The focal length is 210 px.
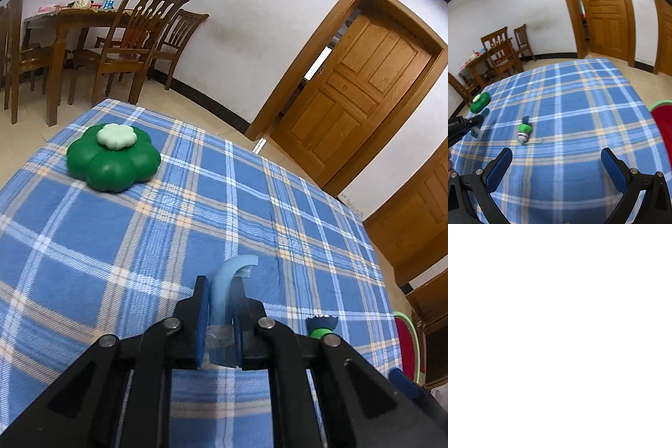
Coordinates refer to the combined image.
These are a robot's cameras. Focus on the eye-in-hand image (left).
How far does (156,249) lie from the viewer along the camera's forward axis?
0.159 m

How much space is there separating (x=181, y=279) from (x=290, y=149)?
211.9 cm

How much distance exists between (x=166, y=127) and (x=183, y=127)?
3.0 centimetres

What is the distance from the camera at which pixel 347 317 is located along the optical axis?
208 mm

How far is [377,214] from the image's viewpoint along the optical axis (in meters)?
1.532

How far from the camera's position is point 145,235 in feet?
0.530

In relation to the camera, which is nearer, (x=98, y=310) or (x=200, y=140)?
(x=98, y=310)

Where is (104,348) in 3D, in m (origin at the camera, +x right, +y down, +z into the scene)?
(-0.040, 0.042, 0.054)

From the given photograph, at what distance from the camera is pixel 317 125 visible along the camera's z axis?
172.7 cm

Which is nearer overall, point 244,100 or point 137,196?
point 137,196

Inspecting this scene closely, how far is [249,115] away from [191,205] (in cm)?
180.9

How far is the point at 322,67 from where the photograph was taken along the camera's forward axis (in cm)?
144.4

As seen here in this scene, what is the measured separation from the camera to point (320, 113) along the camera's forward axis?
1.655 meters

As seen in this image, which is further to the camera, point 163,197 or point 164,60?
point 164,60

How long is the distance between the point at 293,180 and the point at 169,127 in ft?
0.728

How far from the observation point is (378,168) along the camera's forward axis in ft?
4.412

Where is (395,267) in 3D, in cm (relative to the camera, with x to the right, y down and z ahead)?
(197.8, 48.7, 180.0)
